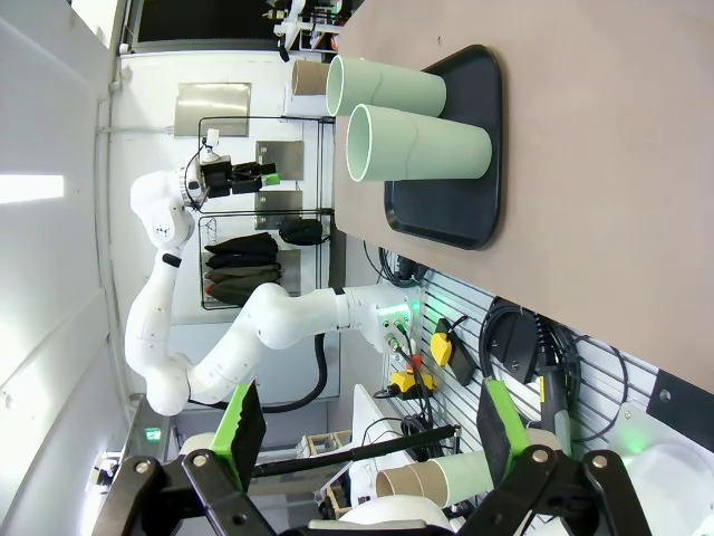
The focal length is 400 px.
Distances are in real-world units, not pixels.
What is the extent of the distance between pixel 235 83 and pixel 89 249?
230.8 centimetres

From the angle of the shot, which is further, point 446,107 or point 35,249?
point 35,249

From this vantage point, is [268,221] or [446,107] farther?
[268,221]

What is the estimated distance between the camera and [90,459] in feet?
8.952

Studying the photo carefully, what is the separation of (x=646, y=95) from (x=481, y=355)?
546mm

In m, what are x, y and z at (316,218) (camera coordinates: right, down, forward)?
(-0.465, -0.664, 4.446)

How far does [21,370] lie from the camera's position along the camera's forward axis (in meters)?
1.828

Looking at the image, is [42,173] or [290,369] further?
[290,369]

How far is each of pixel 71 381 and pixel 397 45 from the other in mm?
3283

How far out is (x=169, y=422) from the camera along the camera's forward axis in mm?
4259

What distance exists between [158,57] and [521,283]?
4.614 metres

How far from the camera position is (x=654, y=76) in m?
0.231

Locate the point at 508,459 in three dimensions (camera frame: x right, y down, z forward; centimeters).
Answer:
(4.2, 5.1, 10.0)

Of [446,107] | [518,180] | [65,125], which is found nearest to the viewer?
[518,180]

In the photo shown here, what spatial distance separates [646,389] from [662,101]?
33.3cm

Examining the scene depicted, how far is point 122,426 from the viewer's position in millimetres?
3827

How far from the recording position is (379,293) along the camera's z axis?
100.1cm

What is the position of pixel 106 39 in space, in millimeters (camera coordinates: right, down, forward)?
(-2646, -2507, 3137)

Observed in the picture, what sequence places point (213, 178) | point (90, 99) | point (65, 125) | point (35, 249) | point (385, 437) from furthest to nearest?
1. point (90, 99)
2. point (65, 125)
3. point (35, 249)
4. point (385, 437)
5. point (213, 178)

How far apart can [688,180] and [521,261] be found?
217mm

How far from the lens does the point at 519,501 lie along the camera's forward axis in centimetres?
8.0

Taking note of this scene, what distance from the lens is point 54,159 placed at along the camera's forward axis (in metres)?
2.435

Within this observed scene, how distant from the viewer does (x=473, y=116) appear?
481 millimetres
